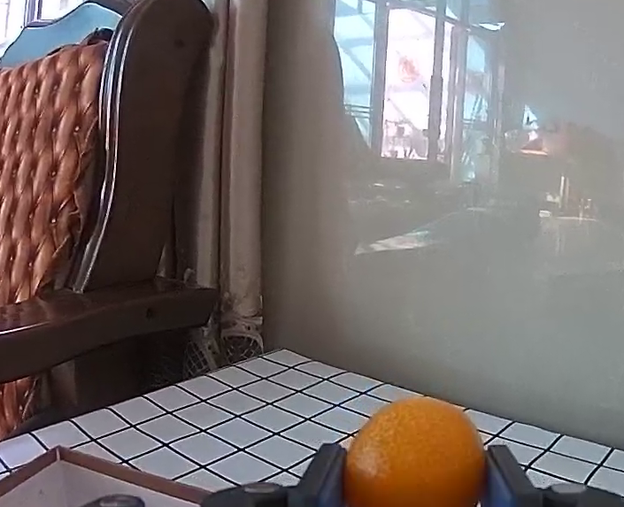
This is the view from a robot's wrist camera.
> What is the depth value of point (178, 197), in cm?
Approximately 76.5 cm.
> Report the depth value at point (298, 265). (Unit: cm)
Point (298, 265) sits about 75.8 cm away.
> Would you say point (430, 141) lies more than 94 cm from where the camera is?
No
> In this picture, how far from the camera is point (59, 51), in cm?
I'd estimate 77.4 cm.
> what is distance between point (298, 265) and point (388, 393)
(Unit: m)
Straight line: 0.206 m.
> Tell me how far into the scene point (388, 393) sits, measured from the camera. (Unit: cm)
61.4 cm.
